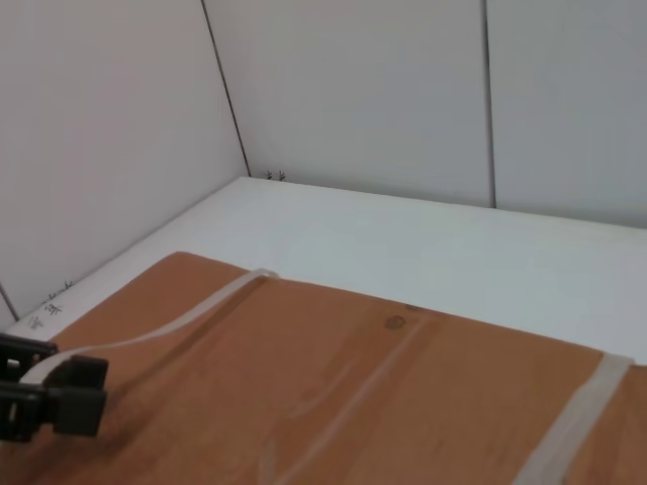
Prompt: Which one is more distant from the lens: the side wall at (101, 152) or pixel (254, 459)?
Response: side wall at (101, 152)

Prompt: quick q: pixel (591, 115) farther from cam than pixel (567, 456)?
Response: yes

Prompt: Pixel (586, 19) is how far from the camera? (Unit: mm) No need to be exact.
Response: 548

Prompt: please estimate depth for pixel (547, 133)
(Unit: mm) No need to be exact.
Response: 628

